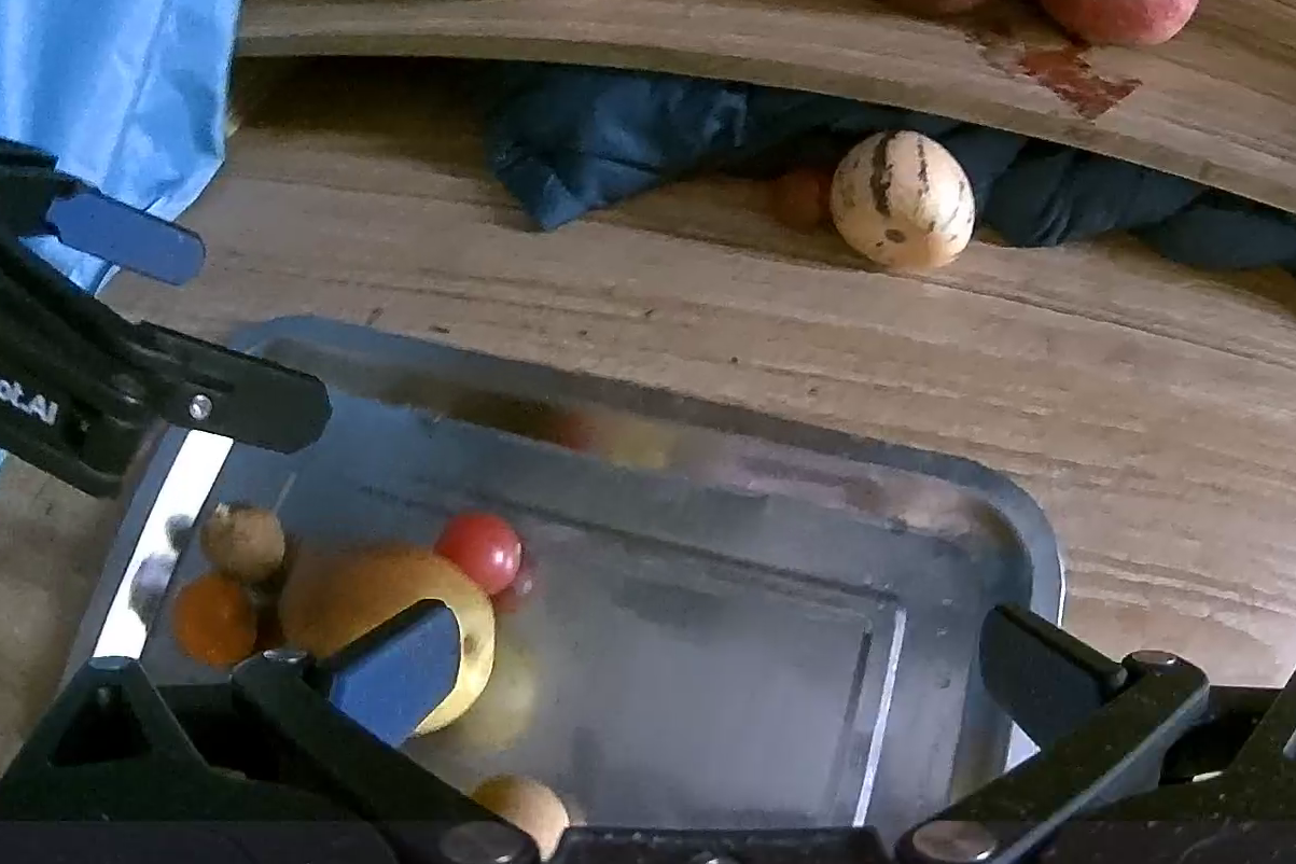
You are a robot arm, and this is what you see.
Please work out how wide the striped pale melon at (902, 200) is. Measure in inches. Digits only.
2.1
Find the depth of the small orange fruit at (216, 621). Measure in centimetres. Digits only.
20.6
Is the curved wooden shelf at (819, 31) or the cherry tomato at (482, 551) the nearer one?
cherry tomato
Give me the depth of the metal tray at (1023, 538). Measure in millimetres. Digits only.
225
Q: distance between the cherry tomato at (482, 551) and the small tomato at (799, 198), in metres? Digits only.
0.170
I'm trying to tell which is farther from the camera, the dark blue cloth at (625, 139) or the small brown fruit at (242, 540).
dark blue cloth
